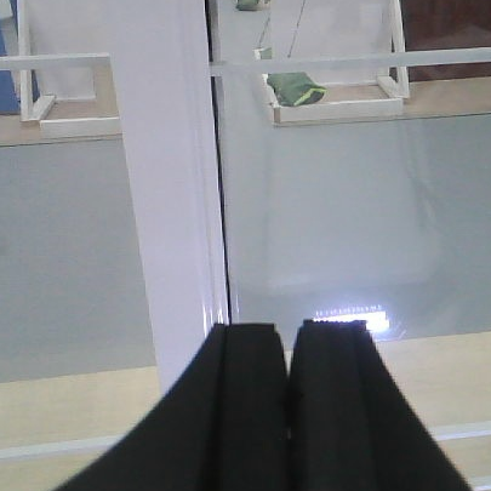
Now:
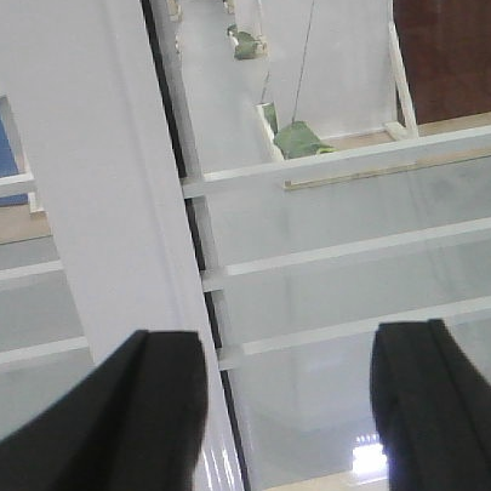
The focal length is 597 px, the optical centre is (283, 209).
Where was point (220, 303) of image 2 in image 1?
[218, 6]
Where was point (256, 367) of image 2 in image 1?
[242, 76]
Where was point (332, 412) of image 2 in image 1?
[302, 140]
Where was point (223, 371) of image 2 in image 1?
[215, 73]
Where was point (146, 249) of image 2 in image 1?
out of view
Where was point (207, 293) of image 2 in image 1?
out of view
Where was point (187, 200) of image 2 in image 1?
out of view
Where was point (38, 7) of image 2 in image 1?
out of view
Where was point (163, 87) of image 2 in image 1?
out of view
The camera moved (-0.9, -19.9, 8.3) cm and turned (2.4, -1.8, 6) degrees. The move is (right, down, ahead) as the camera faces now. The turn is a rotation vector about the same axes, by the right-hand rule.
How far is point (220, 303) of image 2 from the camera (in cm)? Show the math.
Same point in image 1: (218, 6)
Lens distortion: small
With the camera's turn undone = (218, 6) rotated by (-2.4, 1.8, -6) degrees = (218, 41)
Disparity in y = 41 - 303 = -262 px
Pixels from centre = 41 - 209 = -168 px
Depth = (focal length × move down - pixels from centre × move ahead) / disparity = (597 × (-19.9) - (-168) × 8.3) / (-262) = (-11880.3 - (-1394.4)) / (-262) = -10485.9 / (-262) = 40.0 cm
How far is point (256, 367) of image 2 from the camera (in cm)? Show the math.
Same point in image 1: (242, 76)
Lens distortion: small
With the camera's turn undone = (242, 76) rotated by (-2.4, 1.8, -6) degrees = (249, 106)
Disparity in y = 106 - 367 = -261 px
Pixels from centre = 106 - 209 = -103 px
Depth = (focal length × move down - pixels from centre × move ahead) / disparity = (597 × (-19.9) - (-103) × 8.3) / (-261) = (-11880.3 - (-854.9)) / (-261) = -11025.4 / (-261) = 42.2 cm
